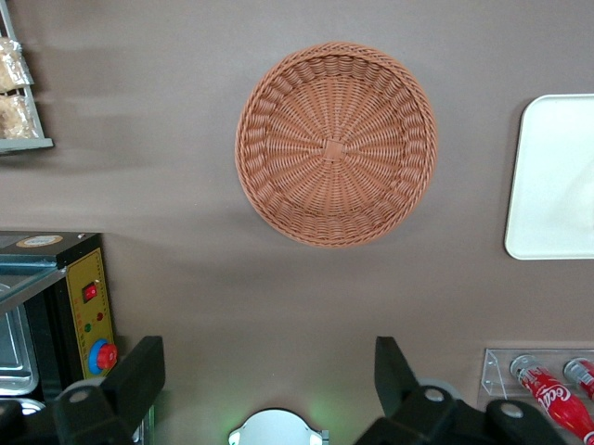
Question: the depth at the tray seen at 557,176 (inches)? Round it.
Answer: Around 23 in

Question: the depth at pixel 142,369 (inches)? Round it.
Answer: Around 5 in

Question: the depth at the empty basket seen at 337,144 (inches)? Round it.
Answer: Around 22 in

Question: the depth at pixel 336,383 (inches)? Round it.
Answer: Around 27 in

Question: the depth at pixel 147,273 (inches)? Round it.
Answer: Around 25 in

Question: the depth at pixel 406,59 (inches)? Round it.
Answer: Around 21 in

